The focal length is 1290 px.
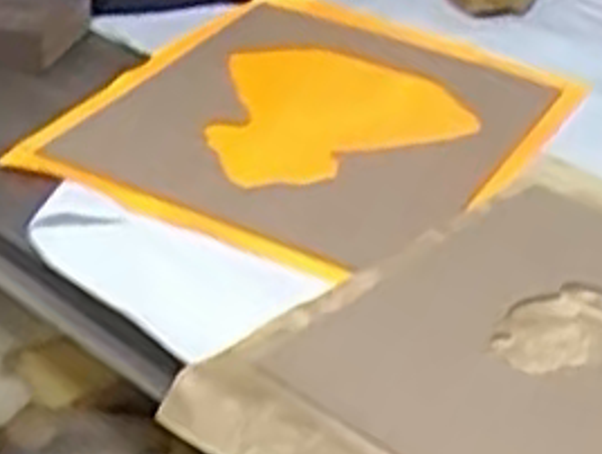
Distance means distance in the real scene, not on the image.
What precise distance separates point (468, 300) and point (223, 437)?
0.134m

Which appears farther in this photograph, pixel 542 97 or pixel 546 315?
pixel 542 97

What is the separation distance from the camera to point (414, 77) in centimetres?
71.5

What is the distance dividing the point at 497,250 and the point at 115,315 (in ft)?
0.578

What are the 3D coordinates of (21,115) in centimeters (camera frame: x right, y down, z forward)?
(-15.1, -6.0, 68.9)

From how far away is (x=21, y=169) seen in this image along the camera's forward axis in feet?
2.060

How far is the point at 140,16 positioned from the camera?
76.6 centimetres

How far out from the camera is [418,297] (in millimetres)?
561

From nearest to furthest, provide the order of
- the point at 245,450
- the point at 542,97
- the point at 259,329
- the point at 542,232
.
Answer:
the point at 245,450
the point at 259,329
the point at 542,232
the point at 542,97

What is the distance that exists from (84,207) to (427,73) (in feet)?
0.801

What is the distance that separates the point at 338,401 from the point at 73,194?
176 mm

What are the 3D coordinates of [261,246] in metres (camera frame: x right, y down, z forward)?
(-0.018, 0.008, 0.584)

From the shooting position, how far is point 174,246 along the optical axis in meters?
0.577

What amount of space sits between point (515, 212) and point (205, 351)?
0.178 metres

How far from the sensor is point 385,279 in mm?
567

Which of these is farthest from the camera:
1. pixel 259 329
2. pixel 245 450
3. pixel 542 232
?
pixel 542 232

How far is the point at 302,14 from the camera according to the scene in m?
0.779

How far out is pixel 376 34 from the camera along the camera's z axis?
756 millimetres

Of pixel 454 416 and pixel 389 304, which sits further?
pixel 389 304

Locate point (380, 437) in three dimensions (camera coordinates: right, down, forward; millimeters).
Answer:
(30, 79, 491)

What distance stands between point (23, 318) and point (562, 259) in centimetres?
50.7

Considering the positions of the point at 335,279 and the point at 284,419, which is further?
the point at 335,279

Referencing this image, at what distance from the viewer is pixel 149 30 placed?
2.529 feet
